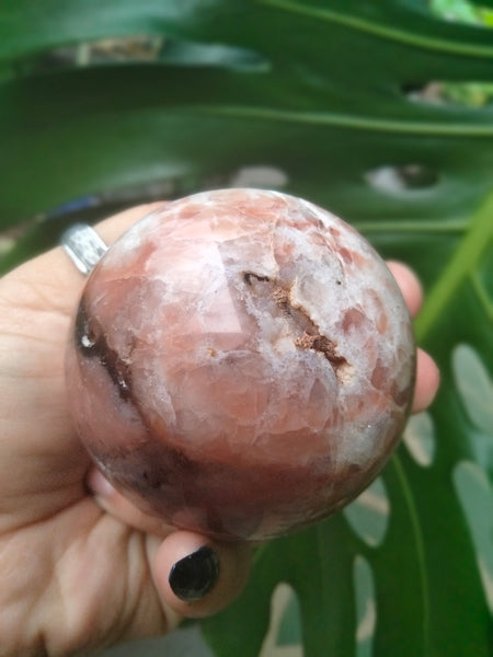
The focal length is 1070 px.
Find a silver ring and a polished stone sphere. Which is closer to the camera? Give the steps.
Silver ring: at (83, 246), depth ≈ 26.0 cm
Polished stone sphere: at (241, 364), depth ≈ 20.0 cm
Depths: 20.0 < 26.0
Answer: polished stone sphere
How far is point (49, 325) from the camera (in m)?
0.266
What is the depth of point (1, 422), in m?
0.256
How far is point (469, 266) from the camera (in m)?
0.335
